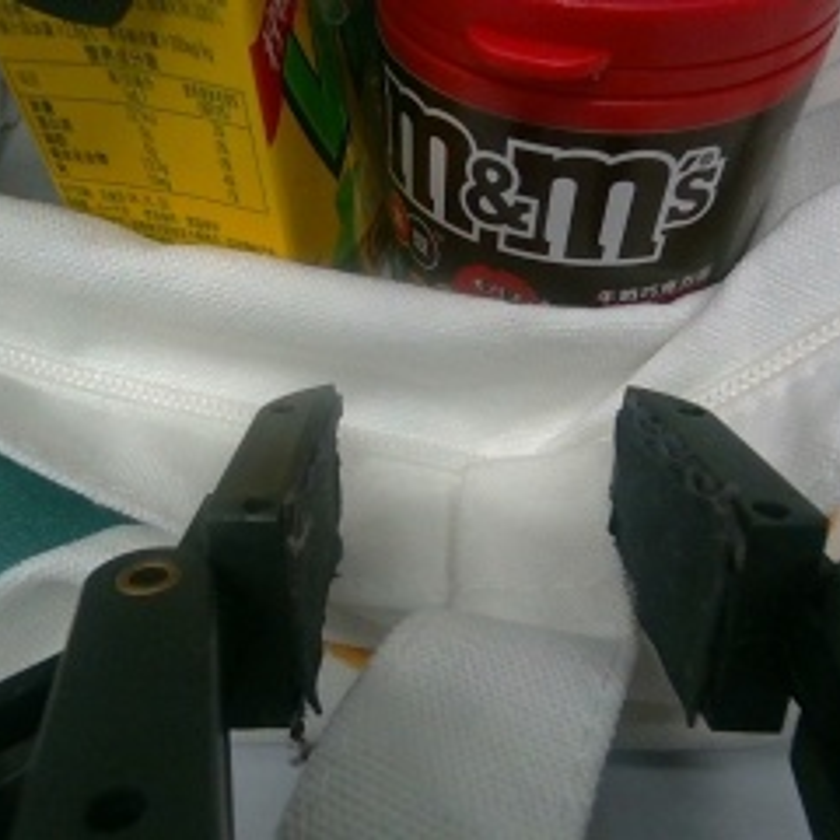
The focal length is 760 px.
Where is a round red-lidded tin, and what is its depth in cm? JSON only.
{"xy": [589, 113], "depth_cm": 9.2}
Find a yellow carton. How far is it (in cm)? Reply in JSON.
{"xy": [183, 103], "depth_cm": 10.5}
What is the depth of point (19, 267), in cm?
10.8
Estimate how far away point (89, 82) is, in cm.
10.0
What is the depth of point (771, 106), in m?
0.098
